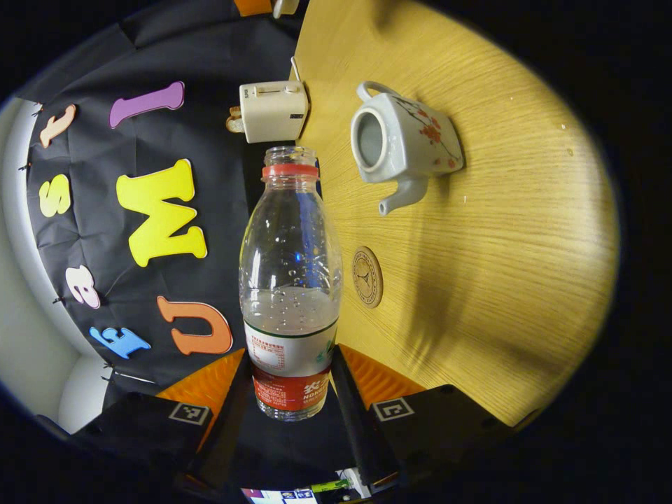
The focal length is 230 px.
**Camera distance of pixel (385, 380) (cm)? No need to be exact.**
10 cm

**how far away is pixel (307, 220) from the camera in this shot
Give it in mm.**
100 mm

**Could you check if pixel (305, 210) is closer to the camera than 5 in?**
yes

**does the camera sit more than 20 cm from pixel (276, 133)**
yes

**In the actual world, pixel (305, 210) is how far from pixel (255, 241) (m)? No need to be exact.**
0.03 m

